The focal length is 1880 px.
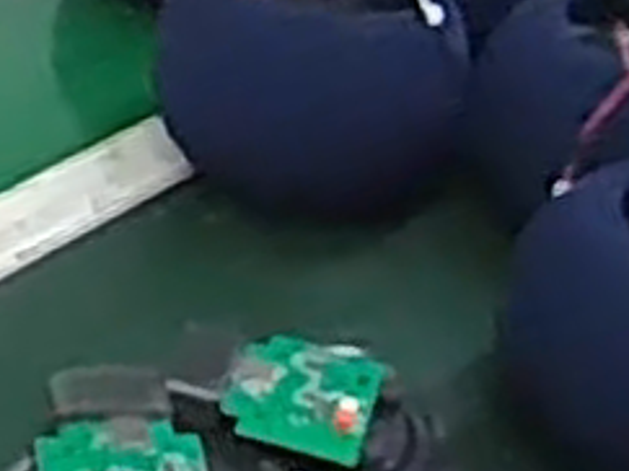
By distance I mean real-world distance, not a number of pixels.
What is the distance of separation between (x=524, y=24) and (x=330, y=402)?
0.185m

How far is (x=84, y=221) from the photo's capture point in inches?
31.12

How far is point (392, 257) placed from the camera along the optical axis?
2.583 feet

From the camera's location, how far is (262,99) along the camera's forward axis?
79.5 cm

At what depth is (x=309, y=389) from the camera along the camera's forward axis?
0.711 metres

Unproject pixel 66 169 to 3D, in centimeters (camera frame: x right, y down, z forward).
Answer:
(-11.0, -2.9, 83.0)

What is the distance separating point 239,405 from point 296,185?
12.8 centimetres

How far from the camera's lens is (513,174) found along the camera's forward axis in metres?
0.787

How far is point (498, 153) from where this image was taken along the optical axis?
0.789 m

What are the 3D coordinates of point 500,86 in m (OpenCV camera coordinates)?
(0.076, -0.061, 0.791)

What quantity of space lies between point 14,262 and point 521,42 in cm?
22.6

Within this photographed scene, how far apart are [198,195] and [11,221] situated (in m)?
0.082

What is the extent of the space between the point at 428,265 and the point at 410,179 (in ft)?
0.118

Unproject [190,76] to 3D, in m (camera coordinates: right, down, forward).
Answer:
(-0.054, -0.069, 0.815)

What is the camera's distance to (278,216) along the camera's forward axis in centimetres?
79.6

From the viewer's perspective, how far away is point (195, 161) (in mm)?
820

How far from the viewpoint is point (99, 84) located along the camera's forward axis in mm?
1013
